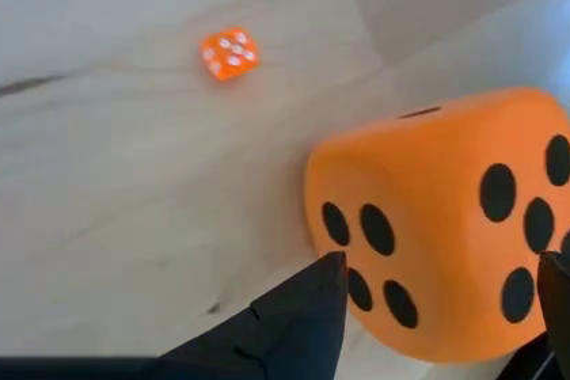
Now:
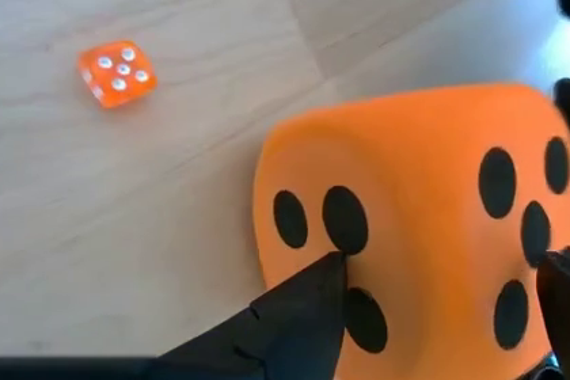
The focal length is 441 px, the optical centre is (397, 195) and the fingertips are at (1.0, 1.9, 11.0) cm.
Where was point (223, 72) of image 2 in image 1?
[307, 56]
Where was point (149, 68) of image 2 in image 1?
[255, 50]
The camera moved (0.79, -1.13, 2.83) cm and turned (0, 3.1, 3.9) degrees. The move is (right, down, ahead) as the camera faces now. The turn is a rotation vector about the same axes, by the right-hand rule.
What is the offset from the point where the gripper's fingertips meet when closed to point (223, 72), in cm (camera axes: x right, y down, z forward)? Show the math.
Same point in image 1: (307, 56)
Lens distortion: small
Without the rotation = (307, 56) rotated by (0, -3.1, -3.9) degrees = (272, 62)
Parallax in x = 272 - 223 = 49 px
Pixels from centre = 272 - 397 = -125 px
Depth = (focal length * move right - pixels from centre * move ahead) / parallax = (441 * 0.79 - (-125) * 2.83) / 49 = (348.39 - (-353.75)) / 49 = 702.14 / 49 = 14.3 cm
Right of the camera = (x - centre x) * depth / focal length = (223 - 397) * 14.3 / 441 = -5.6 cm
Down from the camera = (y - centre y) * depth / focal length = (72 - 195) * 14.3 / 441 = -4.0 cm
Offset = (right, down, depth) - fingertips = (-5.6, -4.0, 14.3) - (1.0, 1.9, 11.0) = (-6.6, -5.9, 3.3) cm
Between the fingers? no
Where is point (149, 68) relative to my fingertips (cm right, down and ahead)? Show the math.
Same point in image 1: (255, 50)
Lens distortion: small
Without the rotation = (255, 50) rotated by (0, -3.1, -3.9) degrees = (218, 58)
Parallax in x = 218 - 149 = 69 px
Pixels from centre = 218 - 397 = -179 px
Depth = (focal length * move right - pixels from centre * move ahead) / parallax = (441 * 0.79 - (-179) * 2.83) / 69 = (348.39 - (-506.57)) / 69 = 854.96 / 69 = 12.4 cm
Right of the camera = (x - centre x) * depth / focal length = (149 - 397) * 12.4 / 441 = -7.0 cm
Down from the camera = (y - centre y) * depth / focal length = (68 - 195) * 12.4 / 441 = -3.6 cm
Offset = (right, down, depth) - fingertips = (-7.0, -3.6, 12.4) - (1.0, 1.9, 11.0) = (-8.0, -5.5, 1.4) cm
Between the fingers? no
